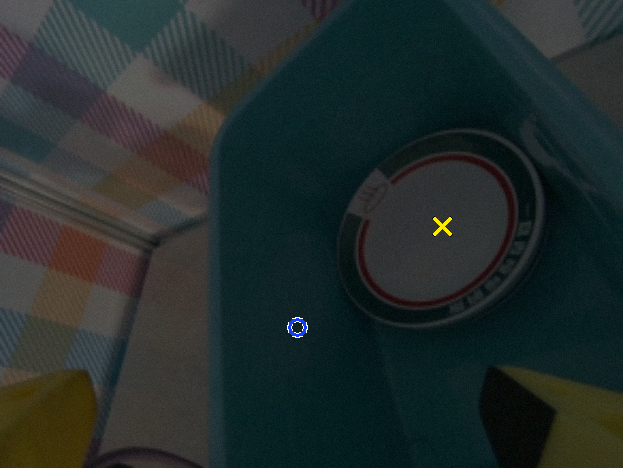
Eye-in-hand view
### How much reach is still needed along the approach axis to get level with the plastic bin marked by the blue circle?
18.3 centimetres

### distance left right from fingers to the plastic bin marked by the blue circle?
Right 1.0 centimetres

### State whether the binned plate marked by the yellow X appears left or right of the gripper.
Right

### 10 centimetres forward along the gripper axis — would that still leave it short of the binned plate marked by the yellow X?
Yes

